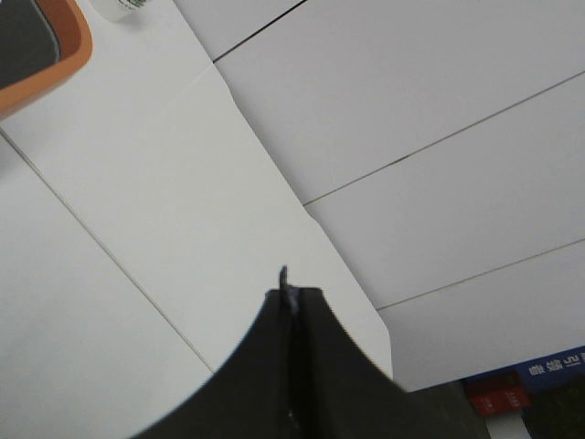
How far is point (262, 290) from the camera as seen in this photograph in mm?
777

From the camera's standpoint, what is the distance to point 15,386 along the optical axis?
1.219 feet

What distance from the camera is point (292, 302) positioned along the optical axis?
0.342 ft

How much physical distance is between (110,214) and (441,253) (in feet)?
2.989

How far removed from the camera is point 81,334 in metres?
0.445

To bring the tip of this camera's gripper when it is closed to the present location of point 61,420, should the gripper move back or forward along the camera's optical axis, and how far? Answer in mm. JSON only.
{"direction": "forward", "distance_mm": 272}

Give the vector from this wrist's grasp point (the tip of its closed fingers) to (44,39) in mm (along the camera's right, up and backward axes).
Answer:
(-174, 145, -202)

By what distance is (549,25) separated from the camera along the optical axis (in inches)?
34.55

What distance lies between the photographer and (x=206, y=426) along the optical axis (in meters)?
0.061

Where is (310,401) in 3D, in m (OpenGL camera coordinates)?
(0.003, -0.034, -0.076)

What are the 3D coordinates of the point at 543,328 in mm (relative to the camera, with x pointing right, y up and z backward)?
(710, -363, -1281)

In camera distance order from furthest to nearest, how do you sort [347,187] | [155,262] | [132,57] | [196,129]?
[347,187] → [196,129] → [132,57] → [155,262]

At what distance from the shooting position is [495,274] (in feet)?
3.964

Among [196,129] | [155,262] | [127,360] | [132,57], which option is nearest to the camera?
[127,360]

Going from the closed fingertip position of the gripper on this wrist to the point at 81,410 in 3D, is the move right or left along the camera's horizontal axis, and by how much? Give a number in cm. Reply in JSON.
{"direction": "left", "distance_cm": 18.9}

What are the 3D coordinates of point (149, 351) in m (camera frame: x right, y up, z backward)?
(-0.158, -0.170, -0.507)

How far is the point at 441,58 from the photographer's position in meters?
0.942

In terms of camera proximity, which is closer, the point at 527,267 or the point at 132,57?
the point at 132,57

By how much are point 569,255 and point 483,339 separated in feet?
1.192

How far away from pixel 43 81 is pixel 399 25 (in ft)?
2.623

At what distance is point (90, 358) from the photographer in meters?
0.442

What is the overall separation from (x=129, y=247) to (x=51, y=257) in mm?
106

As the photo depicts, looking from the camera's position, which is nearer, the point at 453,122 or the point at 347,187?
the point at 453,122

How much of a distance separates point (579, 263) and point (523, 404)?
4.308m

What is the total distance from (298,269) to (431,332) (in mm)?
640

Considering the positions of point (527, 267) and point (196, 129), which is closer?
point (196, 129)

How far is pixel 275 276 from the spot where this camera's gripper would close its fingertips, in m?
0.724
